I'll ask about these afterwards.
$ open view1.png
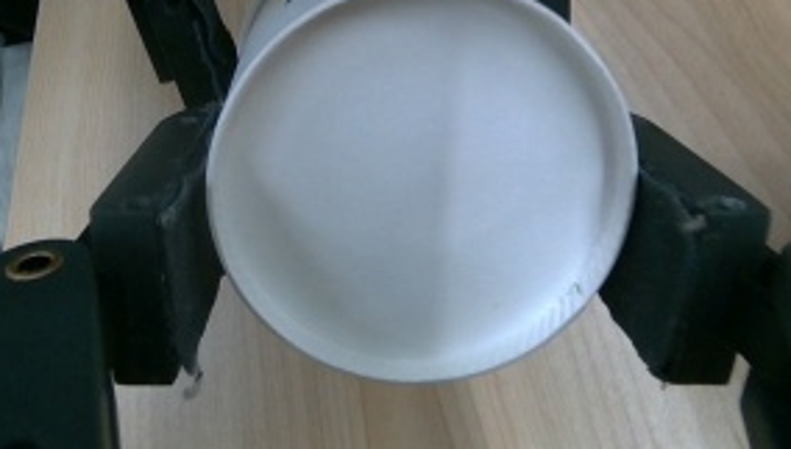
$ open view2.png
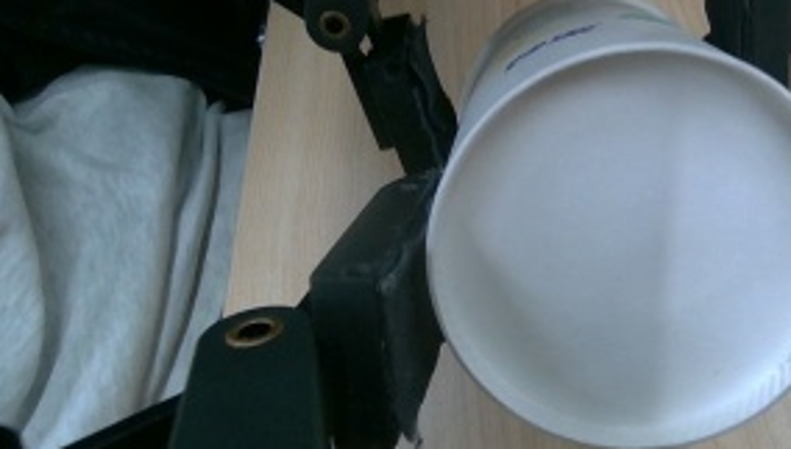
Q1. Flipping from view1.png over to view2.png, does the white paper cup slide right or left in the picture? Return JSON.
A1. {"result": "right"}

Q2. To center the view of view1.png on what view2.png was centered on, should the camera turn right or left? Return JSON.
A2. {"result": "left"}

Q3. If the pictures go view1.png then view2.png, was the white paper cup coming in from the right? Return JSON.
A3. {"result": "no"}

